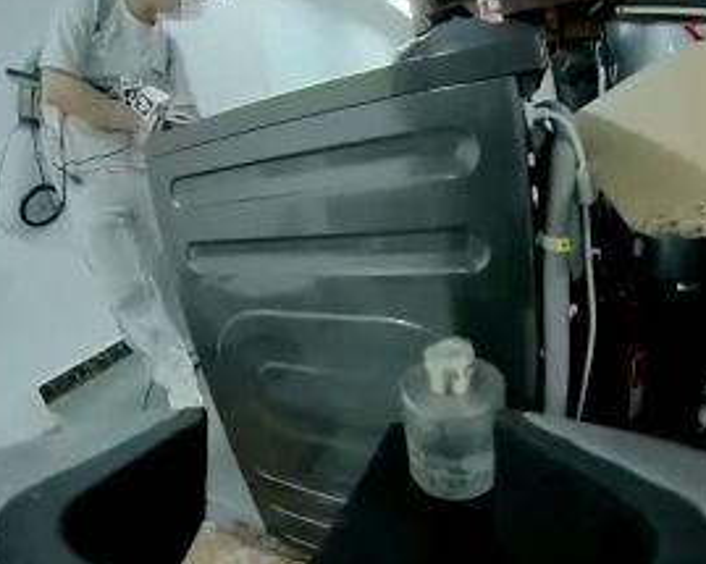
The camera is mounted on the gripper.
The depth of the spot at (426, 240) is 0.389 m.
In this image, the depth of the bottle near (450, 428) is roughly 0.239 m.
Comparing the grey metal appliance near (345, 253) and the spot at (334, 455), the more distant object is the spot at (334, 455).
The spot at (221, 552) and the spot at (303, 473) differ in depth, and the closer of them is the spot at (303, 473).
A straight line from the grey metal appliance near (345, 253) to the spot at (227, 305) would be 0.222 m long.
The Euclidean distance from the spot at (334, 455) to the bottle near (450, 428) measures 0.391 m.
